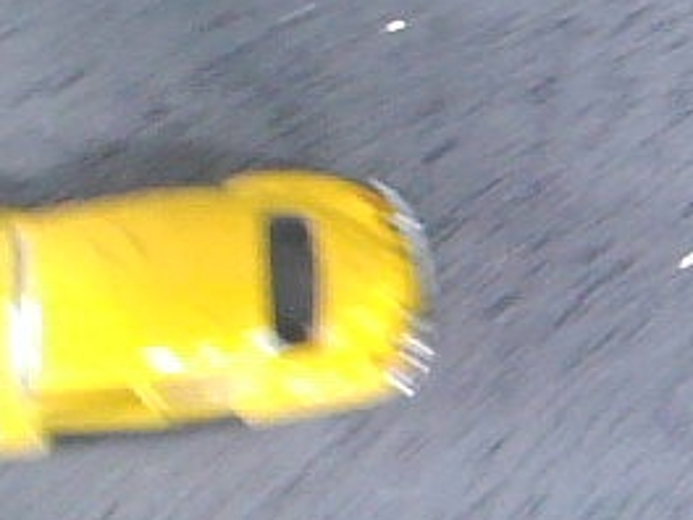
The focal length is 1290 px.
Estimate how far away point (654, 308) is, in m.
0.259
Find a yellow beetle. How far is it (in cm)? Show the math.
Position in the image: (263, 295)
Endpoints: (127, 196), (152, 426)
Span in pixels = sqrt((152 - 127)^2 + (426 - 196)^2) = 231 px
True span: about 4.0 cm
Distance from the camera = focal length * true span / span in pixels = 1290 * 4.0 / 231 = 22.3 cm
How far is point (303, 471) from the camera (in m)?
0.257
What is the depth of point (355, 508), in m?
0.254
